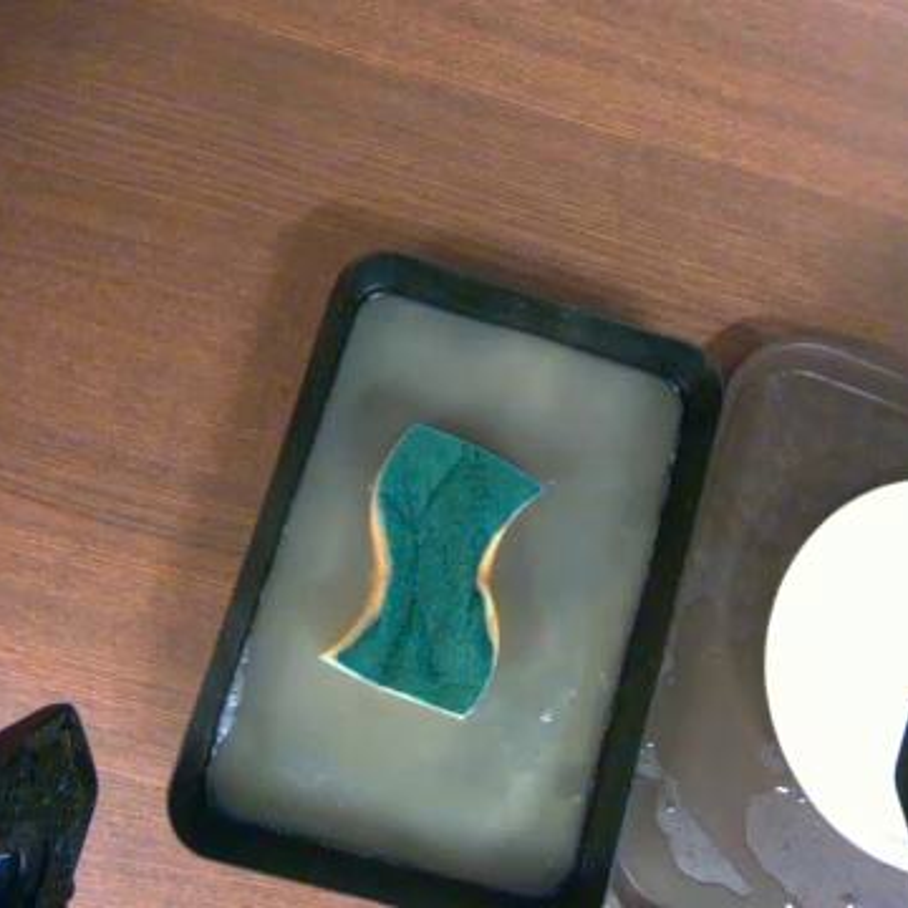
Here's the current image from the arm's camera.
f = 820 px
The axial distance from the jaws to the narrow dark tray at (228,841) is 6.8 inches.
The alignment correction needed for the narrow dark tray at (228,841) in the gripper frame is 4.6 inches left and 9.2 inches down.
